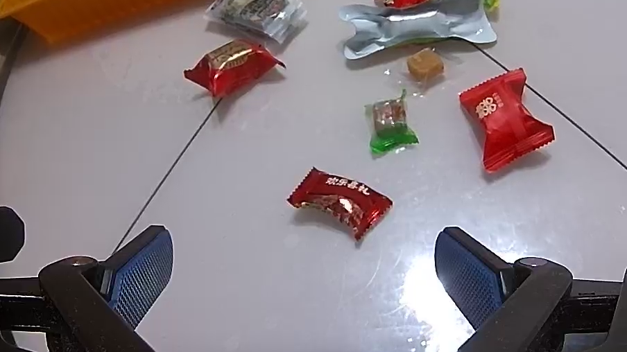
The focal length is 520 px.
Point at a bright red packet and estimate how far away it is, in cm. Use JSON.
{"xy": [505, 120], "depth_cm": 29.9}
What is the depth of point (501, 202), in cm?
29.4
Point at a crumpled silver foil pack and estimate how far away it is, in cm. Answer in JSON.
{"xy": [415, 30], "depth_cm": 37.4}
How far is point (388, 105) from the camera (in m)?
0.340
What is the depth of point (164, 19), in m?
0.489
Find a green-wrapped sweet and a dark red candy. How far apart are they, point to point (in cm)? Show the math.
Green-wrapped sweet: pixel (389, 123), depth ≈ 33.0 cm
Dark red candy: pixel (340, 200), depth ≈ 30.6 cm
Offset across the image ≈ 5.6 cm
Depth offset = 33.0 − 30.6 = 2.4 cm
Straight-line distance = √(offset across the image² + depth offset²) = √(5.6² + 2.4²) = 6.1 cm
